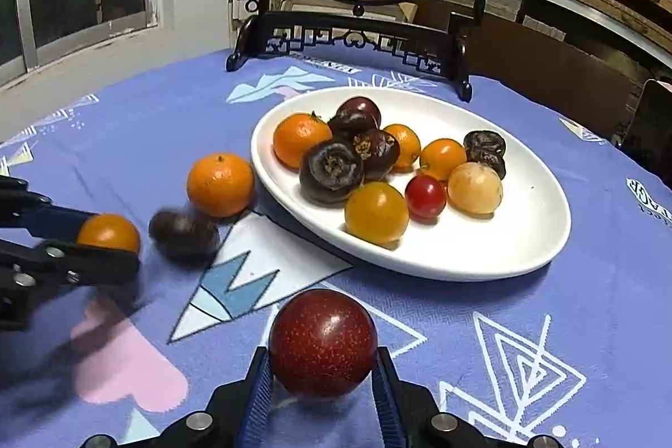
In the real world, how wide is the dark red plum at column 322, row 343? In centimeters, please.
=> 3.6 centimetres
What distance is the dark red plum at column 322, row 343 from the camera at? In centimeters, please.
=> 10.3 centimetres
